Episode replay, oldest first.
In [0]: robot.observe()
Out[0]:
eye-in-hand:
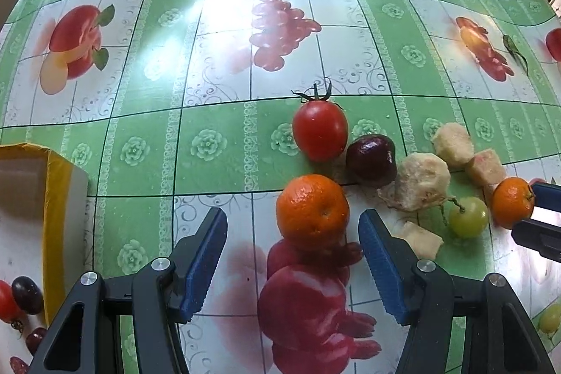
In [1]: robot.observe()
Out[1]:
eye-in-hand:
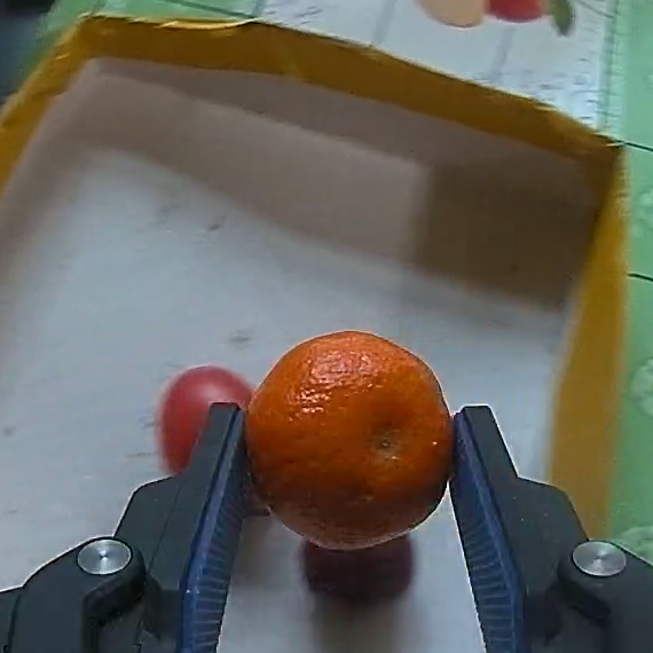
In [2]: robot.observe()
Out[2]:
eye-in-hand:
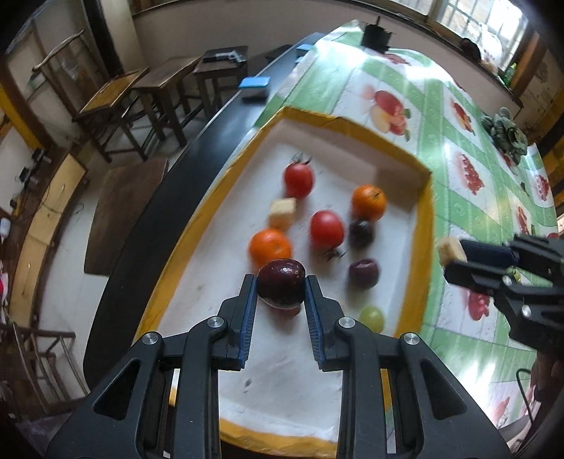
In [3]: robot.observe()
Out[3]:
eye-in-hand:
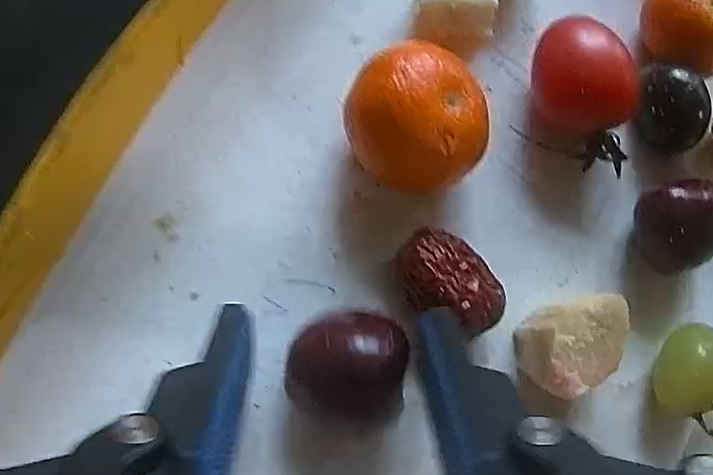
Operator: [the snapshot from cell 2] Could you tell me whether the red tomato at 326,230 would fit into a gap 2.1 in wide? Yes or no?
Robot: Yes.
